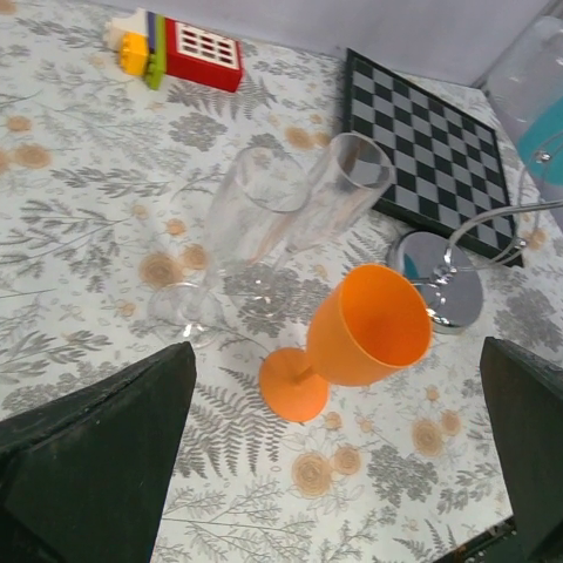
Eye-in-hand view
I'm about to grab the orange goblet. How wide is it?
The orange goblet: about 0.07 m.
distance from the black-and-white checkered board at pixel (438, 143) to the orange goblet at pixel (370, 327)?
Best guess: 0.47 m.
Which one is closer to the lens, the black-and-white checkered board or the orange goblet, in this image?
The orange goblet, I think.
